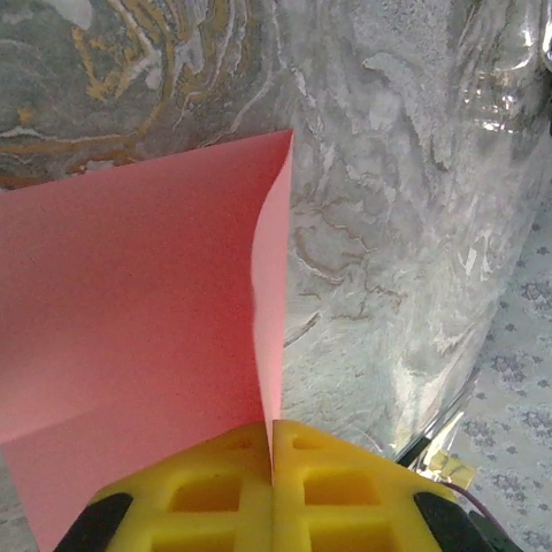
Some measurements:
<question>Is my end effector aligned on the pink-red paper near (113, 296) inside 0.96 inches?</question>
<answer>No.</answer>
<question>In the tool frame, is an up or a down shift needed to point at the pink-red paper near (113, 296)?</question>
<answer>up</answer>
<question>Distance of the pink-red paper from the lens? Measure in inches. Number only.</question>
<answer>4.1</answer>
